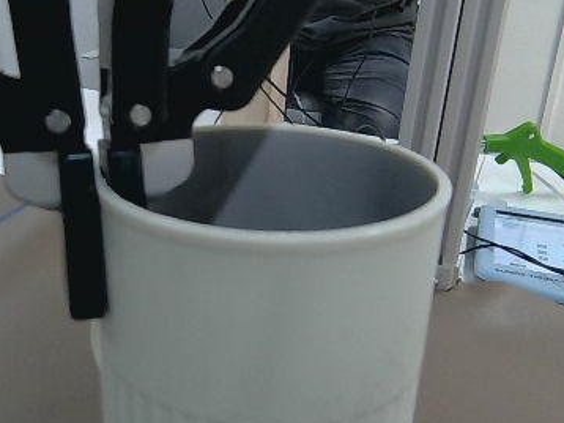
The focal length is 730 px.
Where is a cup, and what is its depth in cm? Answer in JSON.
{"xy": [271, 284], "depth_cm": 13.5}
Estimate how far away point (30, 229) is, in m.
0.72
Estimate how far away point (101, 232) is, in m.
0.16
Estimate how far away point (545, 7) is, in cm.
221.4
